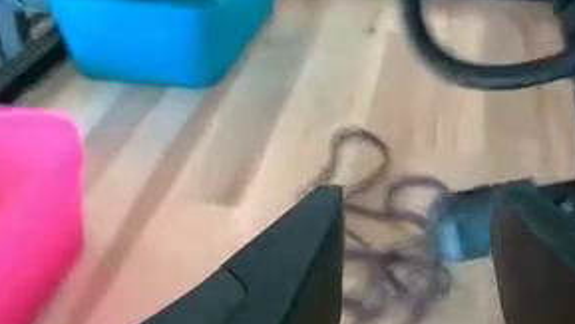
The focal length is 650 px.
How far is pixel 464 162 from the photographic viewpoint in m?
0.384

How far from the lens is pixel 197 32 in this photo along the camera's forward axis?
1.429 feet

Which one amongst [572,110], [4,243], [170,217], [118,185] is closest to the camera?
[4,243]

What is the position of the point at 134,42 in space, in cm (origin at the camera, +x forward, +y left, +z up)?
(45.4, 10.4, 8.3)

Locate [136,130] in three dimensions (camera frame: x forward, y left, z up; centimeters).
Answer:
(43.1, 9.6, 2.2)

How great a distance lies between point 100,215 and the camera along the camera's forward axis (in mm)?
364

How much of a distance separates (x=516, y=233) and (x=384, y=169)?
0.293 m

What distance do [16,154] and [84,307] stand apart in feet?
0.276

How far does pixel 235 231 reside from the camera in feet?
1.144

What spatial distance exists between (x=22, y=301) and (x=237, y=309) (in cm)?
25.6

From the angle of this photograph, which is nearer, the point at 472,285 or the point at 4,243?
the point at 4,243

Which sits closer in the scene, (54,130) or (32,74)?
(54,130)

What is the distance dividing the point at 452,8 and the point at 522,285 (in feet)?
1.702

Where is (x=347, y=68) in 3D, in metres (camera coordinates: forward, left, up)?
(0.486, -0.046, 0.071)

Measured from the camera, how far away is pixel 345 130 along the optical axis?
0.420 m

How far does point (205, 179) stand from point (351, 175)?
8.4cm

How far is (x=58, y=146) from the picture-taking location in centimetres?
32.4

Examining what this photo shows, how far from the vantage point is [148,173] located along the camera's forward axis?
394 millimetres

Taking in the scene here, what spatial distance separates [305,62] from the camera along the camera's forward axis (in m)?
0.498

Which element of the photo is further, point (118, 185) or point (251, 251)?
point (118, 185)

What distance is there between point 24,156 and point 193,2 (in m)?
0.302

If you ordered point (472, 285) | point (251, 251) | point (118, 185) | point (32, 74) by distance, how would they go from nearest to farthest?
point (251, 251)
point (472, 285)
point (118, 185)
point (32, 74)

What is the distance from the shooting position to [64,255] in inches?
12.72
